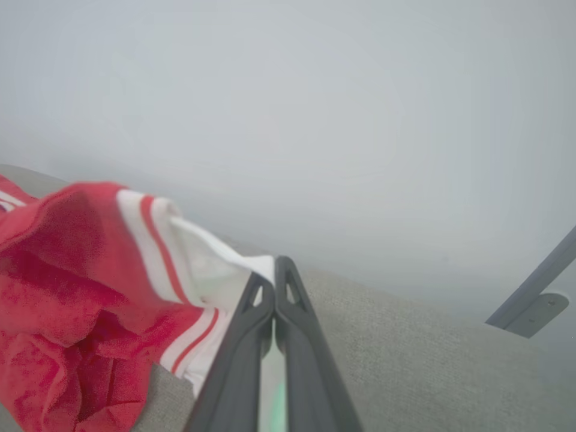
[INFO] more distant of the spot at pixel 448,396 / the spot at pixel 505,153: The spot at pixel 505,153.
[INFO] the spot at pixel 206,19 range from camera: 33.7 cm.
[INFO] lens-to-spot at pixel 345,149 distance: 38.8 cm.
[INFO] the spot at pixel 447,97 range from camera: 31.3 cm.
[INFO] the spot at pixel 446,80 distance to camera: 30.4 cm.
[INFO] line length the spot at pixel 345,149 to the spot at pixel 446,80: 13.0 cm.
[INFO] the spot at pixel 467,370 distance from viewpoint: 27.3 cm.
